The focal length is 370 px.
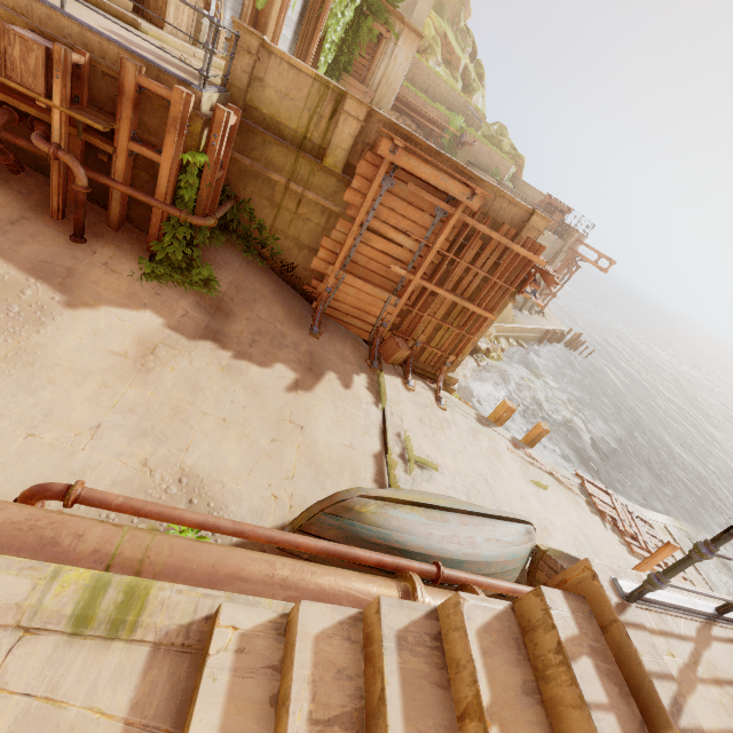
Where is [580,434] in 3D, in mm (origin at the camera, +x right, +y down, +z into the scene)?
(13077, 4172, 22438)

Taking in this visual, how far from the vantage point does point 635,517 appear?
49.2 feet

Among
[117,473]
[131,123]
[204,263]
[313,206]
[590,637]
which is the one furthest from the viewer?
[313,206]

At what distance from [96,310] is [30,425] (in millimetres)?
2210

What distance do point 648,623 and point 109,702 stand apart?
3361 millimetres

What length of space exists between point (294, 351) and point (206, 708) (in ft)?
21.9

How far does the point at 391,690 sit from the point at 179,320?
6573 millimetres

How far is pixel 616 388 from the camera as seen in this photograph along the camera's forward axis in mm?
36312

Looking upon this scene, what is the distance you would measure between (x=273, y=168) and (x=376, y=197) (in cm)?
245

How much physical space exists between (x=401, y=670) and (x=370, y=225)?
8.70 metres

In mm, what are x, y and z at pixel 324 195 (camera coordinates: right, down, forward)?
(-1002, -4102, 8781)

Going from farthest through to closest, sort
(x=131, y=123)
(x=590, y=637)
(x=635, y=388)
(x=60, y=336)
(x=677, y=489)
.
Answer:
(x=635, y=388) > (x=677, y=489) > (x=131, y=123) > (x=60, y=336) > (x=590, y=637)

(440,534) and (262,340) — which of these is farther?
(262,340)

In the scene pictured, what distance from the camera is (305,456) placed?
20.9ft

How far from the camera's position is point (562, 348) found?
35031mm

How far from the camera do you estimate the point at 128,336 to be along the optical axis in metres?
6.03

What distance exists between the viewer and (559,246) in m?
28.0

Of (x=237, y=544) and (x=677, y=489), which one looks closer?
(x=237, y=544)

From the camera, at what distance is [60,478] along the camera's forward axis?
4.25m

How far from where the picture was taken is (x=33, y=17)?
5516 mm

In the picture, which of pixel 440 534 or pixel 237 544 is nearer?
pixel 237 544

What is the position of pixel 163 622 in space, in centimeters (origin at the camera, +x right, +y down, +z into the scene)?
(-131, 165, 236)

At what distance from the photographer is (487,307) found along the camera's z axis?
10617mm
